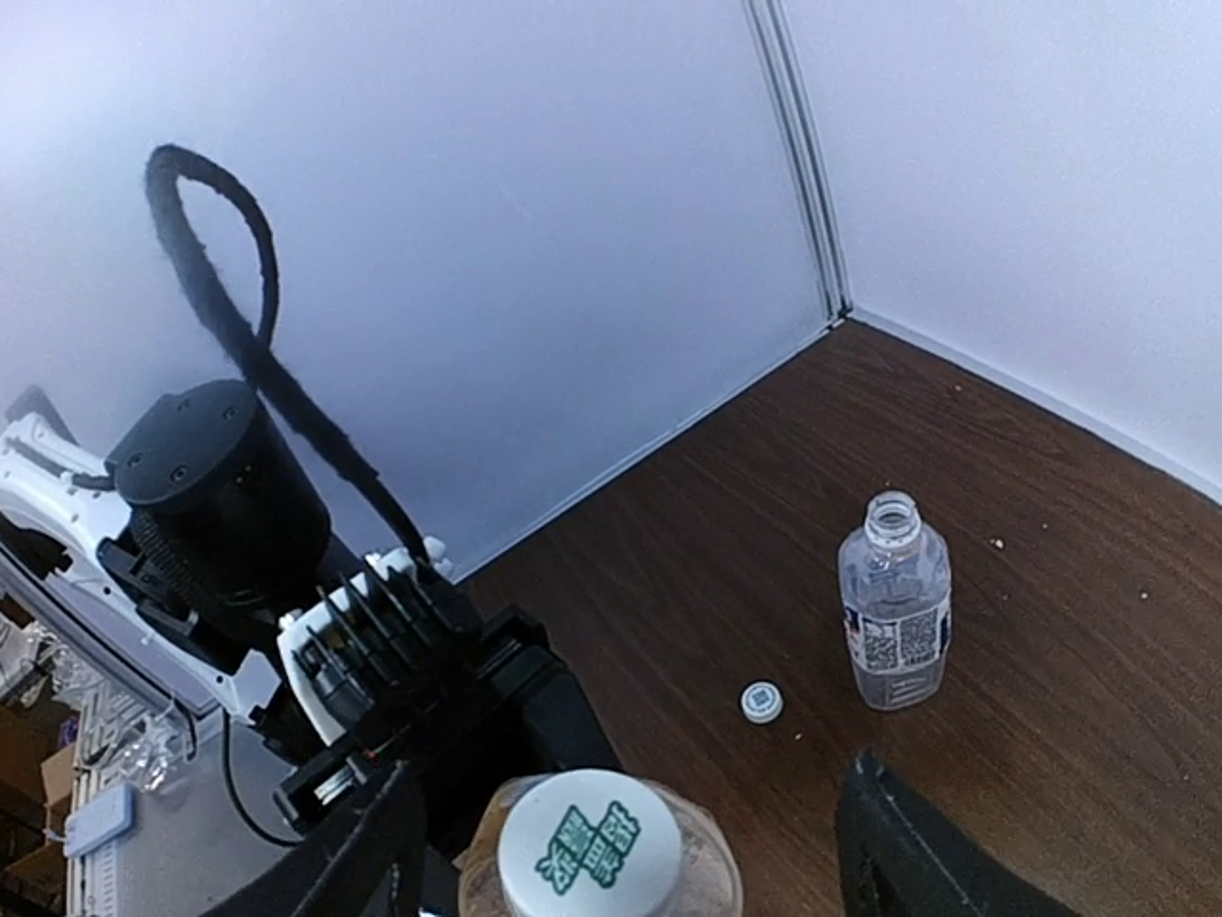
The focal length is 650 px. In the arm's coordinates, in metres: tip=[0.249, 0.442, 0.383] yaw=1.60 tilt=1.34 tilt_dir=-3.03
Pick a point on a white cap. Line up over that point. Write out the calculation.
White cap: at (592, 841)
Going straight down, the gripper lands at: (630, 801)
Gap right in the picture ≈ -0.005 m
Gap up in the picture ≈ -0.008 m
Picture right, in the arm's axes = (cos(yaw), sin(yaw)) = (cos(1.60), sin(1.60)) = (-0.029, 1.000)
Picture up, in the arm's axes = (-sin(yaw), cos(yaw)) = (-1.000, -0.029)
Move = gap right × picture right + gap up × picture up = -0.005 × (-0.029, 1.000) + (-0.008) × (-1.000, -0.029) = (0.008, -0.005) m
Target = tip + move = (0.249, 0.442) + (0.008, -0.005) = (0.257, 0.437) m
Length of the move = √(0.008² + (-0.005)²) = 0.009 m
Lined up before the move (within 0.02 m)? 0.009 < 0.02, so yes
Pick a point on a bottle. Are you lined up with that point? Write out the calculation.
Bottle: at (892, 562)
Going straight down, the gripper lands at: (630, 801)
Gap right in the picture ≈ 0.086 m
Gap up in the picture ≈ 0.184 m
Picture right, in the arm's axes = (cos(yaw), sin(yaw)) = (cos(1.60), sin(1.60)) = (-0.029, 1.000)
Picture up, in the arm's axes = (-sin(yaw), cos(yaw)) = (-1.000, -0.029)
Move = gap right × picture right + gap up × picture up = 0.086 × (-0.029, 1.000) + 0.184 × (-1.000, -0.029) = (-0.186, 0.081) m
Target = tip + move = (0.249, 0.442) + (-0.186, 0.081) = (0.063, 0.523) m
Length of the move = √((-0.186)² + 0.081²) = 0.203 m
Lined up (within 0.02 m)? 0.203 ≥ 0.02, so no
